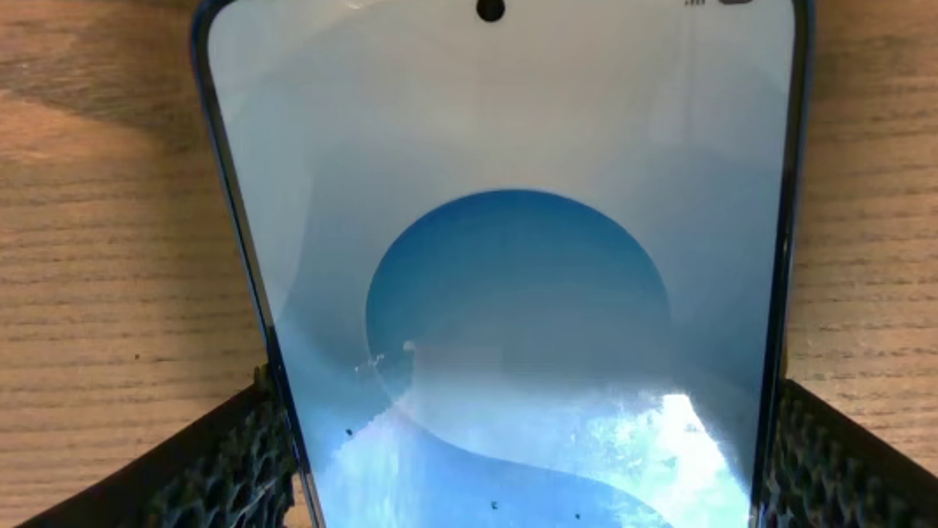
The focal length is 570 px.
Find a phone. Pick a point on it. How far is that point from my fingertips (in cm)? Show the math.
Where the fingertips would meet: pixel (527, 415), depth ≈ 9.5 cm
Phone: pixel (505, 123), depth ≈ 7.3 cm
Ahead = object depth - fingertip depth = 7.3 - 9.5 = -2.2 cm
Right of the fingertips ≈ -0.3 cm
Down from the fingertips ≈ -4.5 cm
Straight-line distance = √(ahead² + right² + down²) = √((-2.2)² + (-0.3)² + (-4.5)²) = 5.0 cm
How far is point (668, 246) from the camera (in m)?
0.078
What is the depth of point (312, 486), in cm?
9.3
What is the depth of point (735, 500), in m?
0.091
